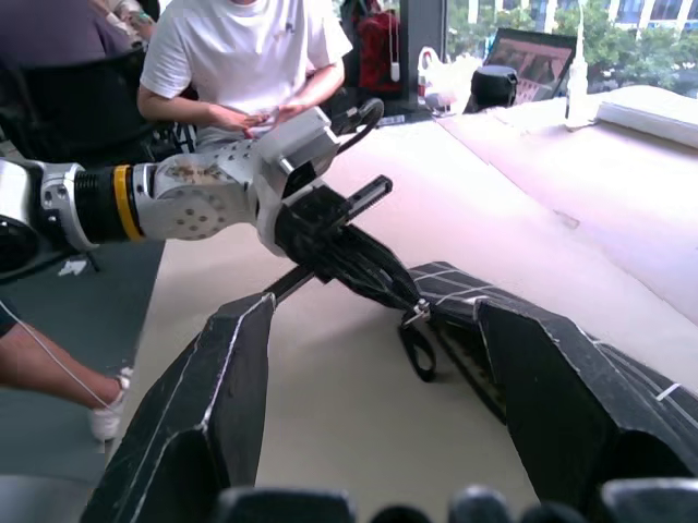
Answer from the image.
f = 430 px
> Find which of the white shirt at (244, 65) and the spot at (27, 226) lies farther from the camera.
[A] the spot at (27, 226)
[B] the white shirt at (244, 65)
B
> how far apart the white shirt at (244, 65) and the spot at (453, 389)
[A] 95.8 centimetres
[B] 151.9 centimetres
A
> How far is the spot at (310, 55) from me, looking through this camera?
[A] 51.6 centimetres
[B] 106.1 centimetres
[C] 12.2 centimetres
[D] 25.1 centimetres
B
> How far is the spot at (467, 185) beyond the spot at (429, 341) as seen from the camera?
[A] 75.0 centimetres
[B] 20.4 centimetres
[C] 39.2 centimetres
B
> Is the spot at (453, 389) out past 20 centimetres from the camera?
[A] No
[B] Yes
B
> Depth of the spot at (688, 303) from the viewer?
[A] 71.7 centimetres
[B] 46.5 centimetres
[C] 19.5 centimetres
[D] 30.1 centimetres
D
> How far is the spot at (688, 303) to the spot at (429, 341)?
[A] 19.1 centimetres
[B] 56.2 centimetres
[C] 11.1 centimetres
[D] 32.7 centimetres
A
